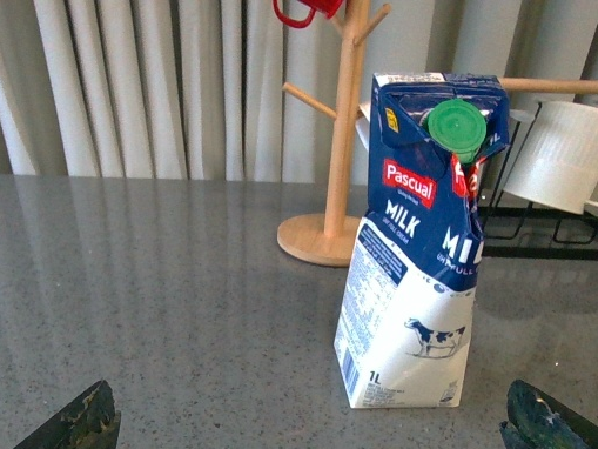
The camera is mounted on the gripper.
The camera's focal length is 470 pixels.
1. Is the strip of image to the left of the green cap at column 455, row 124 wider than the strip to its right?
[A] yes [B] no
[A]
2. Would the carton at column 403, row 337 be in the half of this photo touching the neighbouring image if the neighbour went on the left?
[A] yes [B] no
[B]
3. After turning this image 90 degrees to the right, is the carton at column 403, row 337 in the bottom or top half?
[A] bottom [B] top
[A]
